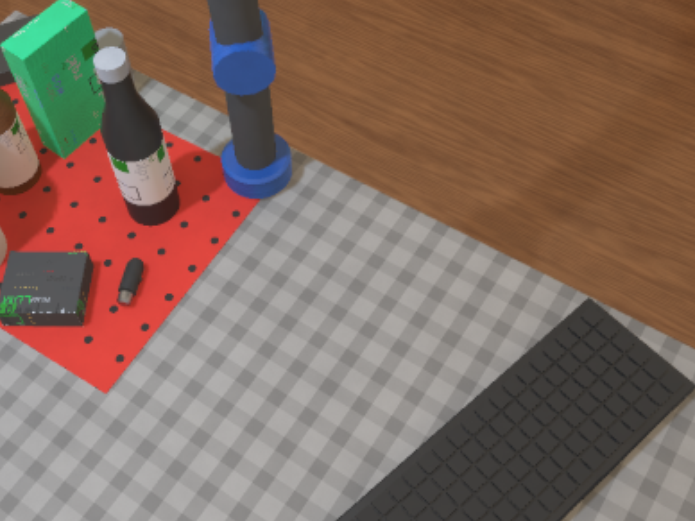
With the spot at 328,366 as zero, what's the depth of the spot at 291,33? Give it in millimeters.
1107 millimeters

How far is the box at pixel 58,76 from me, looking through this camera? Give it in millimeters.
965 millimeters

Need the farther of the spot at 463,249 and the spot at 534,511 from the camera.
The spot at 463,249

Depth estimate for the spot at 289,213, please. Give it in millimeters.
1010 millimeters

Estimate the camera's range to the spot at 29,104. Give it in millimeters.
992 millimeters

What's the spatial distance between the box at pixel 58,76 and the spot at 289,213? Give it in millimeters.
294 millimeters

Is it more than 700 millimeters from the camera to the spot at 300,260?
Yes

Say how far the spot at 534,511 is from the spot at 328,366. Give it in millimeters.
236 millimeters

